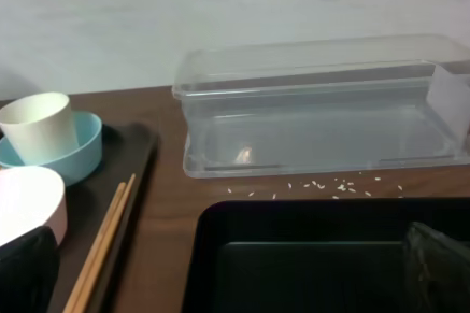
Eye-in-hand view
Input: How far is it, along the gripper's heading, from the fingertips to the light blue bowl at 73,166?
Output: 10.0 inches.
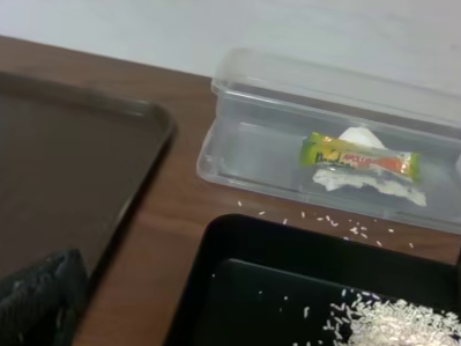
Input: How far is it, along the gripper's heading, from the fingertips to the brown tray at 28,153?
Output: 10.1 inches.
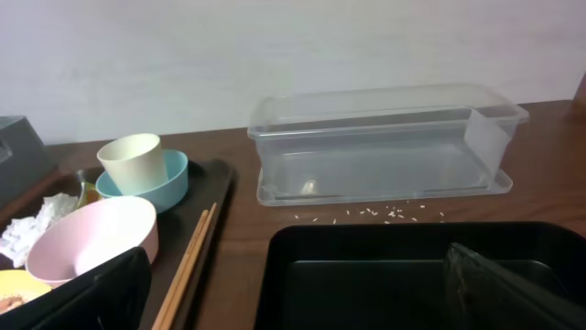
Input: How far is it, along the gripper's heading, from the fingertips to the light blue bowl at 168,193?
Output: 10.2 inches.
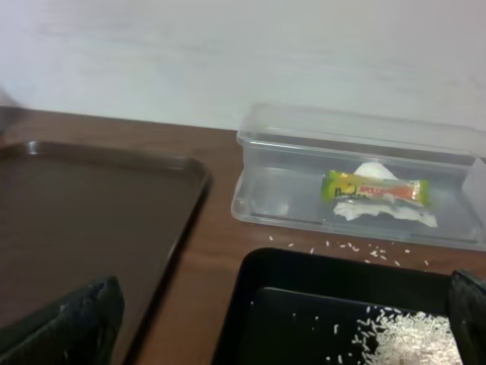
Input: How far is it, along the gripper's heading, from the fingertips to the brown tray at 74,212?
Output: 9.9 inches.
